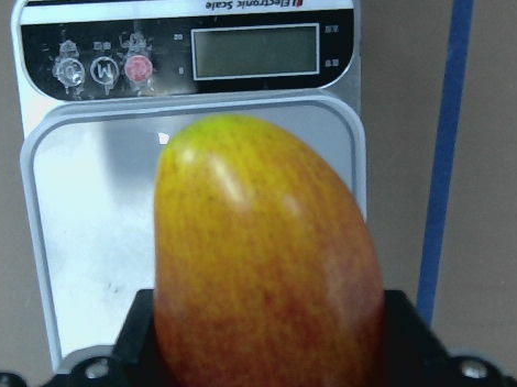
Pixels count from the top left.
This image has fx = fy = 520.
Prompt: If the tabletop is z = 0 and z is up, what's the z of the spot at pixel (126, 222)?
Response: About 29 millimetres

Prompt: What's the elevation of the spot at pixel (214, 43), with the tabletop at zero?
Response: About 18 millimetres

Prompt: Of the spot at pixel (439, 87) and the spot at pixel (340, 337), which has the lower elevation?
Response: The spot at pixel (439, 87)

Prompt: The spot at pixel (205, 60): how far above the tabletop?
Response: About 18 millimetres

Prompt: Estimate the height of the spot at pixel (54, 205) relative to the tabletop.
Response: About 32 millimetres

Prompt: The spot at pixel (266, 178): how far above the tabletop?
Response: About 129 millimetres

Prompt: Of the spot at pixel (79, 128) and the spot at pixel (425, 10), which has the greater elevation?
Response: The spot at pixel (79, 128)

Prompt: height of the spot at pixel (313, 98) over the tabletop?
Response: About 24 millimetres

